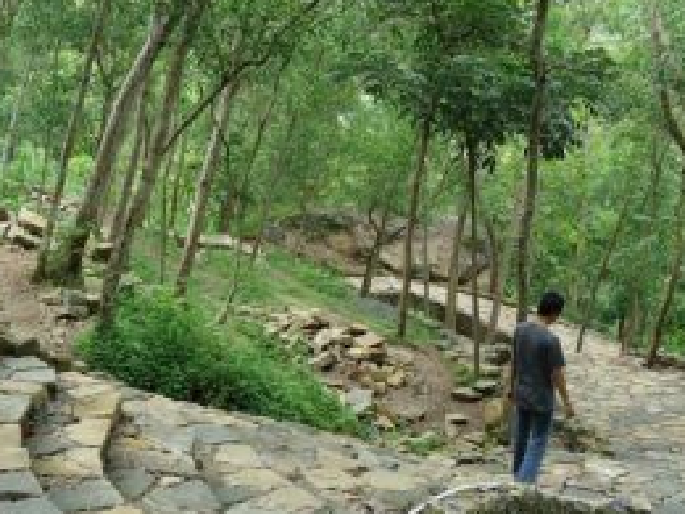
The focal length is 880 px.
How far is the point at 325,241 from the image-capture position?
2432cm

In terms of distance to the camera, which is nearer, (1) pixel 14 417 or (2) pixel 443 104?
(1) pixel 14 417

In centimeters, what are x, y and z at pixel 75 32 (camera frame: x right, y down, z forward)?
(-449, -375, 1427)

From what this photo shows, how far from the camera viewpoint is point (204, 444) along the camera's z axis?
5543 mm

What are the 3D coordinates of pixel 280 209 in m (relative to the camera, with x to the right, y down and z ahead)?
(-1.42, -1.06, 19.58)

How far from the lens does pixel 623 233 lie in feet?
63.9

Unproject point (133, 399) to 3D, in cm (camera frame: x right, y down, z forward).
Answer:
(-152, 103, 626)

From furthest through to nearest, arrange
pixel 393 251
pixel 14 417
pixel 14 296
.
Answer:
pixel 393 251
pixel 14 296
pixel 14 417

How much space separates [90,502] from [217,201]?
19587 mm

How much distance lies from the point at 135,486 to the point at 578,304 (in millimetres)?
19712

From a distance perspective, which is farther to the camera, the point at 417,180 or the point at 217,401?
the point at 417,180

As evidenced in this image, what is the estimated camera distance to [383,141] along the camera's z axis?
17.0 m

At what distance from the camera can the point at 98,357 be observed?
7.90m

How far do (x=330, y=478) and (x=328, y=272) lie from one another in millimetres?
16589

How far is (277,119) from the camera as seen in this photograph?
57.7ft

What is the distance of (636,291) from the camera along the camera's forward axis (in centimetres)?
1943

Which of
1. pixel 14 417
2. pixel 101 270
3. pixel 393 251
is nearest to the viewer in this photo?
pixel 14 417

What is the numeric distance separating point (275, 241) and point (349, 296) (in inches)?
209

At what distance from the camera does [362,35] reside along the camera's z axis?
13.4 metres

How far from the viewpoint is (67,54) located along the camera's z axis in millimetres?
21557

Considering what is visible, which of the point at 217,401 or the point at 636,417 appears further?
the point at 636,417

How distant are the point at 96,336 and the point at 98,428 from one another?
9.90 feet

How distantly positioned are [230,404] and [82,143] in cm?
1357
